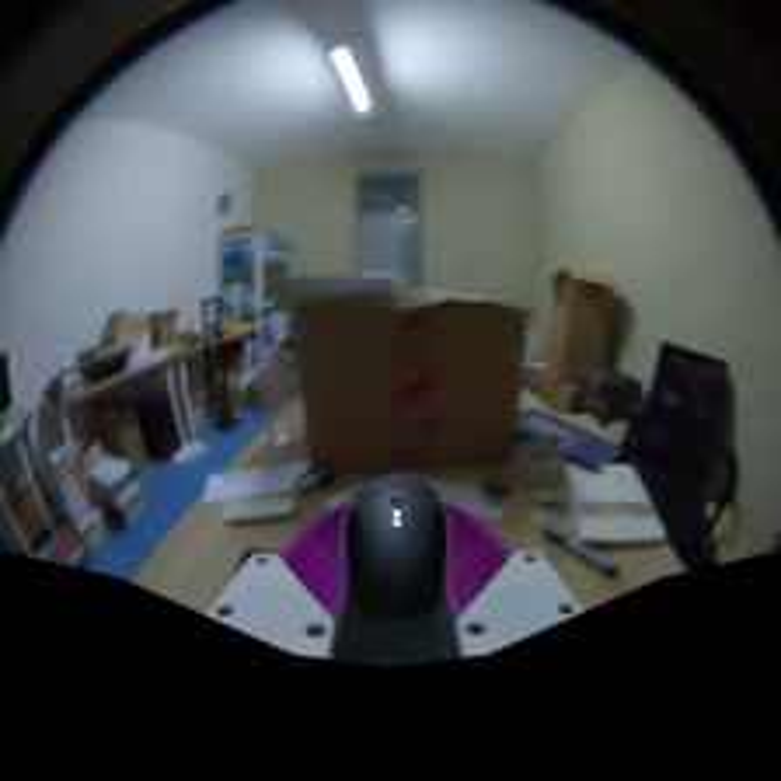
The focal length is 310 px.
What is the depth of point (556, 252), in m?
2.816
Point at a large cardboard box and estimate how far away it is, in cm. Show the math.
Pixel: (423, 381)
Edge pixels: (304, 388), (520, 378)
Span in pixels = sqrt((520 - 304)^2 + (388 - 378)^2) = 216 px
Physical span: about 38.5 cm
Depth = focal length * physical span / span in pixels = 310 * 38.5 / 216 = 55.3 cm
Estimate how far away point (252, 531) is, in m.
0.390
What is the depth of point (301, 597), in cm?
7.4
